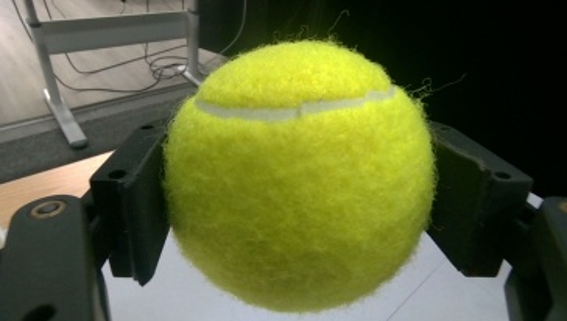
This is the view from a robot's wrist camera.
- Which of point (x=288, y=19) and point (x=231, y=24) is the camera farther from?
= point (x=231, y=24)
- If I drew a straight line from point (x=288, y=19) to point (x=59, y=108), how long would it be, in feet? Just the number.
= 3.9
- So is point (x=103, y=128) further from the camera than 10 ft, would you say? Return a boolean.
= False
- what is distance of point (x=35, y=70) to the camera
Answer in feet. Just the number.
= 6.3
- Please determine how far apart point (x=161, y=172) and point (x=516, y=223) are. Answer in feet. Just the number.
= 0.3
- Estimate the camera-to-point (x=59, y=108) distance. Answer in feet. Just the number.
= 5.2
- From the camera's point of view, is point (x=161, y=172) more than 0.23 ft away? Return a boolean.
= True
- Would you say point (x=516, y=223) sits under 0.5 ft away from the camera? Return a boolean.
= True
